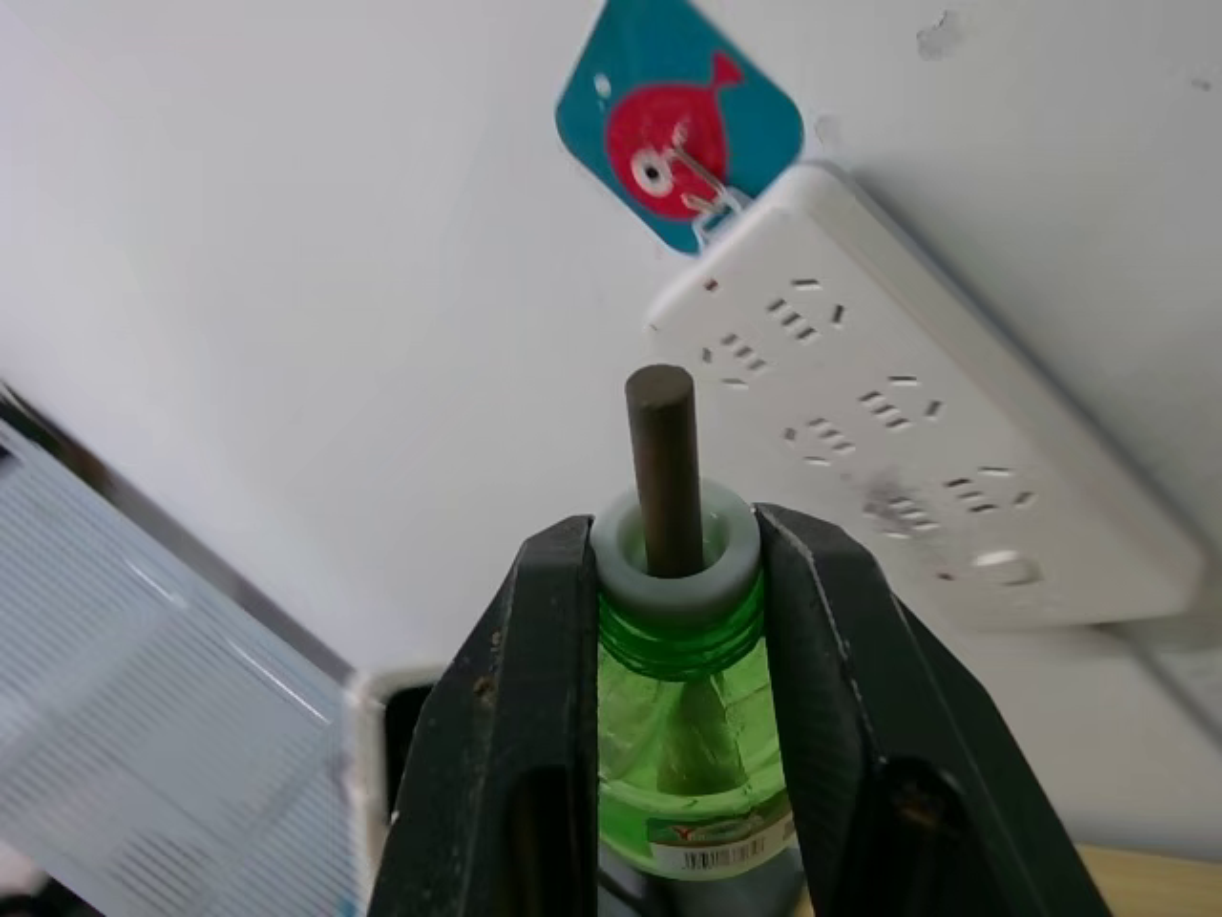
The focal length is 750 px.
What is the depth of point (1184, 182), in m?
0.168
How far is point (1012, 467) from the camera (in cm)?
21.0
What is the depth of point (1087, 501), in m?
0.208
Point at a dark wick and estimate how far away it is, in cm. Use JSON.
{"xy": [663, 461], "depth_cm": 8.3}
